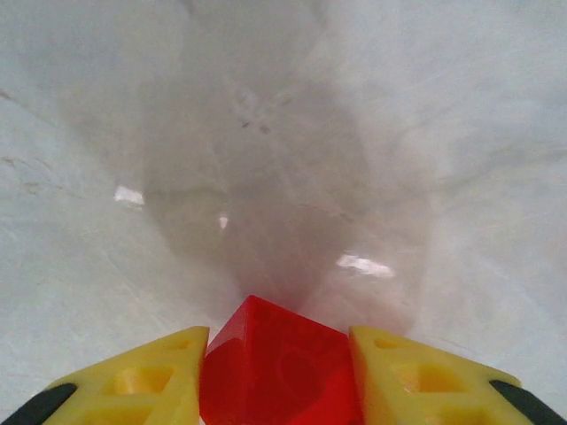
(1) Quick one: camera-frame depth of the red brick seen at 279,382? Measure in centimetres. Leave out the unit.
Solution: 8
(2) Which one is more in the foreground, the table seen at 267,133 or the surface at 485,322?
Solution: table seen at 267,133
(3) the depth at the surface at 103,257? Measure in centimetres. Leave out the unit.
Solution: 9
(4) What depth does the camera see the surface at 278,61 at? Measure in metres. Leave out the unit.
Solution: 0.07
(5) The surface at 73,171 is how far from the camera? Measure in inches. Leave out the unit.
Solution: 3
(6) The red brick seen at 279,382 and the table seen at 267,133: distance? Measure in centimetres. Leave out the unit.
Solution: 6
